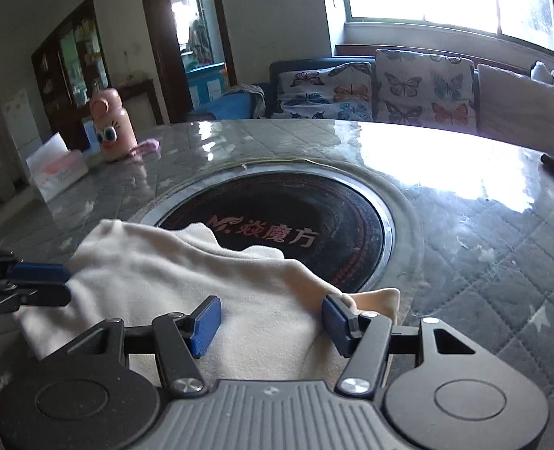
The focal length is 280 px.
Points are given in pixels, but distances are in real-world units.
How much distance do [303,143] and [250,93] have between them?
1.43 m

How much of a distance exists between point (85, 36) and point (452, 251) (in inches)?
164.29

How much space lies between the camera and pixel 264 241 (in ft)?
0.83

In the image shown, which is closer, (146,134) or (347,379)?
(347,379)

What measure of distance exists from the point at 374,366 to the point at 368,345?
0.038ft

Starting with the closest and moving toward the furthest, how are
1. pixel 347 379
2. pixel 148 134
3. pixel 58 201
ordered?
1. pixel 347 379
2. pixel 58 201
3. pixel 148 134

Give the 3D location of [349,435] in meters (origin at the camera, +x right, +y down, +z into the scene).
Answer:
(0.013, 0.037, 0.039)

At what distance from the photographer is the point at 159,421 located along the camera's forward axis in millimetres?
42

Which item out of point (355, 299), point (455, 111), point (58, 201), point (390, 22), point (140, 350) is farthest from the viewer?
point (390, 22)

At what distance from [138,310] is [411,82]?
5.650 feet

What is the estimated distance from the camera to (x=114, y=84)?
8.439ft

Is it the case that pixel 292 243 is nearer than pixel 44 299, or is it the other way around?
pixel 44 299

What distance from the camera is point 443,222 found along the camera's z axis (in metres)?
0.24

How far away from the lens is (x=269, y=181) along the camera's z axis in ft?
1.14

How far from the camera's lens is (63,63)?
2.96 m

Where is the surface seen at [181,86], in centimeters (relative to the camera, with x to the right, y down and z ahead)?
(-97.1, -143.1, 255.7)

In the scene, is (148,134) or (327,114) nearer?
(148,134)

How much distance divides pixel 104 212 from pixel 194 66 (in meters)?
3.84

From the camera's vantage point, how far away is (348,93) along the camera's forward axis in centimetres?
155.3

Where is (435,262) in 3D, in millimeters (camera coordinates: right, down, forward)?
(125, 29, 199)

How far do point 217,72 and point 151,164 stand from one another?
3.53 m

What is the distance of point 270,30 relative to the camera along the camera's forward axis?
174.0 centimetres

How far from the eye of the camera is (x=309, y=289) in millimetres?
156
